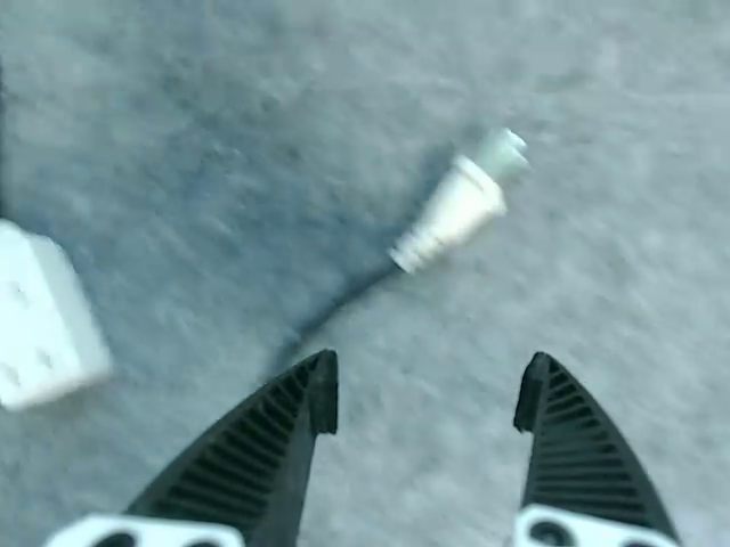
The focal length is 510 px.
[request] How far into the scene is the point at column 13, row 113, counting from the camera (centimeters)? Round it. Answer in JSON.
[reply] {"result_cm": 18}
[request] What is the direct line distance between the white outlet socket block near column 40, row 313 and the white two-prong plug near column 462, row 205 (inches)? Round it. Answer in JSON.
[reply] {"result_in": 6}
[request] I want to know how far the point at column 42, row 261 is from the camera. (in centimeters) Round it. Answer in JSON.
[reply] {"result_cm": 17}
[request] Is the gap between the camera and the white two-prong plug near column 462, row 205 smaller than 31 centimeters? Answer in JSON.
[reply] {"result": true}
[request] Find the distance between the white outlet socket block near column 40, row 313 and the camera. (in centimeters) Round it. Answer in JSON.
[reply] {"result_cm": 17}
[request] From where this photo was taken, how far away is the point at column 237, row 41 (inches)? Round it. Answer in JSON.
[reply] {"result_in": 7}
